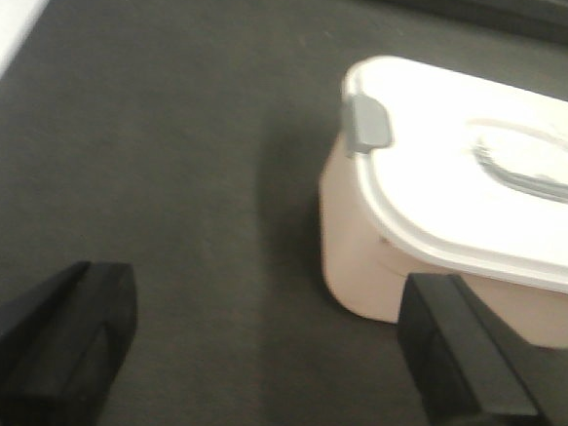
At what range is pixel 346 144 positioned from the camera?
1.259 ft

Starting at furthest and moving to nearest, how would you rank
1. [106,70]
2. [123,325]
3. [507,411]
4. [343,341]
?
[106,70] > [343,341] > [123,325] > [507,411]

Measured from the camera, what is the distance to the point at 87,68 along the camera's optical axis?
585 millimetres

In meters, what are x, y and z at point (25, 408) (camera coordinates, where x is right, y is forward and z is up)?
(-0.039, 0.073, -0.029)

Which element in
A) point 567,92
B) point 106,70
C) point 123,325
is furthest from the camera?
point 567,92

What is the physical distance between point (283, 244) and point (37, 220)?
0.754 ft

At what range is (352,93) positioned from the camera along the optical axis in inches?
16.56

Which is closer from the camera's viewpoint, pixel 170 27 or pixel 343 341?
pixel 343 341

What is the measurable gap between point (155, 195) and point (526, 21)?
2.954 feet

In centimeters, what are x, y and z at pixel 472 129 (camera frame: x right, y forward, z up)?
(15.9, 41.8, 7.1)

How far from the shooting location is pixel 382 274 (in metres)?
0.388

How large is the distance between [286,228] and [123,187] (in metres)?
0.173

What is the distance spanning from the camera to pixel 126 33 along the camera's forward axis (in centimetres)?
65.9

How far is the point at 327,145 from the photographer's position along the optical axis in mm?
619

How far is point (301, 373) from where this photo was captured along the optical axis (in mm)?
408

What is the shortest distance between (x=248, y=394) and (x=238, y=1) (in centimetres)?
63.4

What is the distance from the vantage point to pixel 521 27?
102.1 cm

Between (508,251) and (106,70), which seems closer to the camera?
(508,251)

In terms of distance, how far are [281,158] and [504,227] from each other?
11.50 inches

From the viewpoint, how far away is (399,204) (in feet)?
1.094

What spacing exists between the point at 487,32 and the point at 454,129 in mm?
702

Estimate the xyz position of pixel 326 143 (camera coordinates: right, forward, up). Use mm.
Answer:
(56, 625, 90)

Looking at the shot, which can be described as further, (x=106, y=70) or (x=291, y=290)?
(x=106, y=70)
